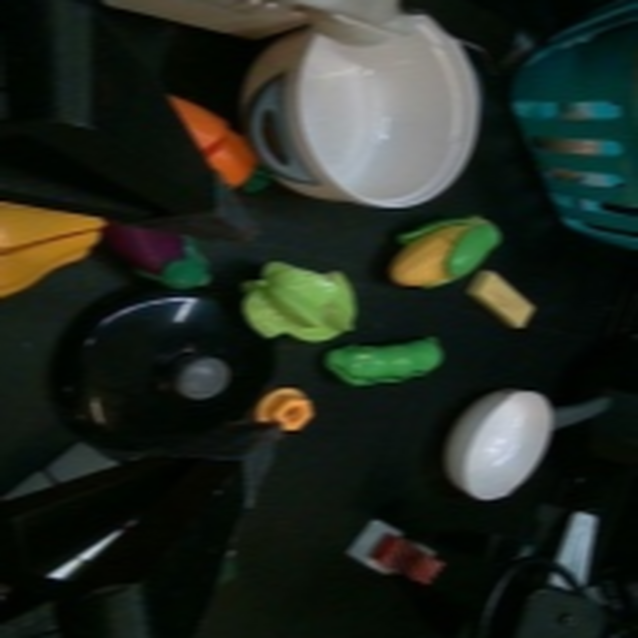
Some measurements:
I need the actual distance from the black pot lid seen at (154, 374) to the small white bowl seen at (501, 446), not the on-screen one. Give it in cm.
32.6 cm.
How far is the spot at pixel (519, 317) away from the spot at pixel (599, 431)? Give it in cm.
19.8 cm.
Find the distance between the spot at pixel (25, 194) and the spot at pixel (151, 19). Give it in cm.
22.2 cm.
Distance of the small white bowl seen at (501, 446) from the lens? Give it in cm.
49.7 cm.
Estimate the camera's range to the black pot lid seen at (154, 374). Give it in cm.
27.5 cm.
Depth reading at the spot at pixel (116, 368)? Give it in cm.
26.5 cm.
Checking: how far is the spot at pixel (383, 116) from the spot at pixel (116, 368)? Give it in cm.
21.6 cm.
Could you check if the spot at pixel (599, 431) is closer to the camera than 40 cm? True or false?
False.
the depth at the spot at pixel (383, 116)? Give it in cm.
32.8 cm.
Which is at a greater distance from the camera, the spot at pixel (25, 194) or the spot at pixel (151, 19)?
The spot at pixel (151, 19).
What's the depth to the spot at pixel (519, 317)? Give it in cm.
46.7 cm.
